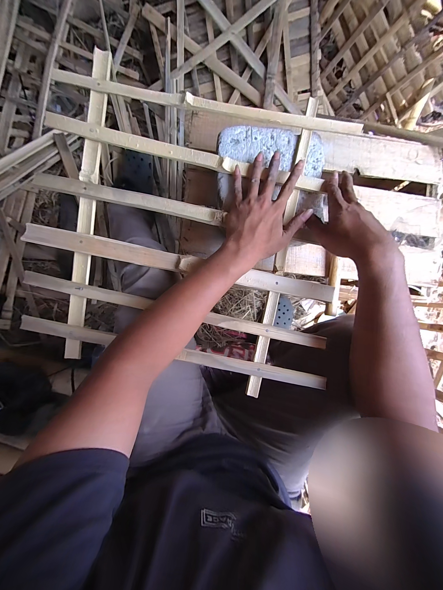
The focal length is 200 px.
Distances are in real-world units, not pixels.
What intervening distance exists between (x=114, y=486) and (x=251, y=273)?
0.306 meters

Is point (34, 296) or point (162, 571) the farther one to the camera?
point (34, 296)

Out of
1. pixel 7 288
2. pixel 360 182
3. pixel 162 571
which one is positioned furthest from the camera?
pixel 7 288

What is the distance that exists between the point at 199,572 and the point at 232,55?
44.04 inches

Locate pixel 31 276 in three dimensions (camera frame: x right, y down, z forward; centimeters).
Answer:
(-32.2, -3.2, 34.7)

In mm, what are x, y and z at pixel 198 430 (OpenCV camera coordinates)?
(-43, 254, 384)

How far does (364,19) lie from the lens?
0.645 m

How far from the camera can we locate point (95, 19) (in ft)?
2.430

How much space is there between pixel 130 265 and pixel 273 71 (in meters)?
0.772

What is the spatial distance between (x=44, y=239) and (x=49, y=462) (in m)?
0.332

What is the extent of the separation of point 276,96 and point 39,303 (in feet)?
3.509

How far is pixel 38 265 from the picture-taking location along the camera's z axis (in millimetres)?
737

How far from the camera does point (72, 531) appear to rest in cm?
15.0

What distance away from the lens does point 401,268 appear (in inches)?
10.22

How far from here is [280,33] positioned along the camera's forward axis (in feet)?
1.981

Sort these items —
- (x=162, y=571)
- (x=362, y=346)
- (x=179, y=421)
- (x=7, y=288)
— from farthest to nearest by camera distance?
1. (x=7, y=288)
2. (x=179, y=421)
3. (x=362, y=346)
4. (x=162, y=571)

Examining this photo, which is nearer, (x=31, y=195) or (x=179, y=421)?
(x=179, y=421)

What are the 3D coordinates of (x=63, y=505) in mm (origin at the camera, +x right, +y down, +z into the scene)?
(-118, 157, 153)

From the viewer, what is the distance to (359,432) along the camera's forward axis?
317mm

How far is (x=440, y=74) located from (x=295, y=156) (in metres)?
0.721

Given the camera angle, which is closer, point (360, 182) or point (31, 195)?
point (360, 182)

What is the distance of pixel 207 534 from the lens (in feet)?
0.642

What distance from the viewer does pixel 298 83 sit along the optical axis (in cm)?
68.2
